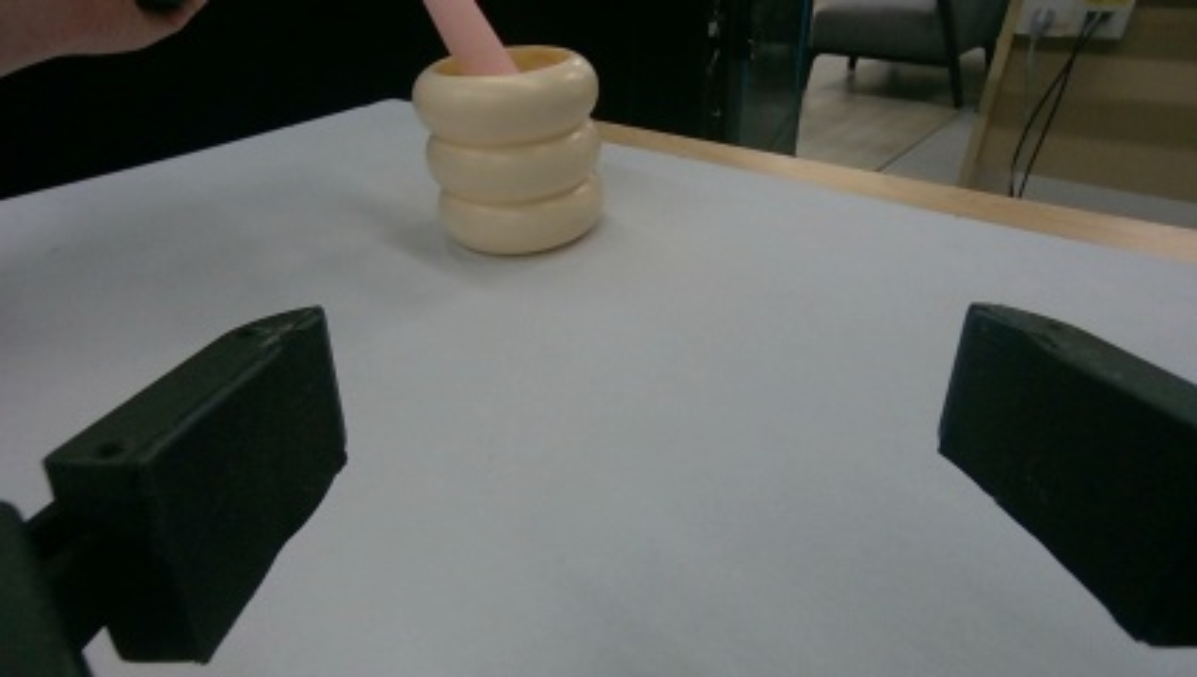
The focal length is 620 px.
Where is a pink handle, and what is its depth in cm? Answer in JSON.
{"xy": [467, 35], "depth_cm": 31.5}
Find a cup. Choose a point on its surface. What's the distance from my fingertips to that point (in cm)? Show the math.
Where the fingertips would meet: at (645, 374), depth ~ 11.2 cm
Cup: at (512, 142), depth ~ 31.9 cm
Ahead = object depth - fingertip depth = 31.9 - 11.2 = 20.7 cm
Right of the fingertips ~ -5.3 cm
Down from the fingertips ~ -10.8 cm
Straight-line distance = sqrt(ahead**2 + right**2 + down**2) = sqrt(20.7**2 + (-5.3)**2 + (-10.8)**2) = 23.9 cm
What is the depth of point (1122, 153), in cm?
118.3
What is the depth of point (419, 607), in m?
0.179
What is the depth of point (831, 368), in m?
0.257
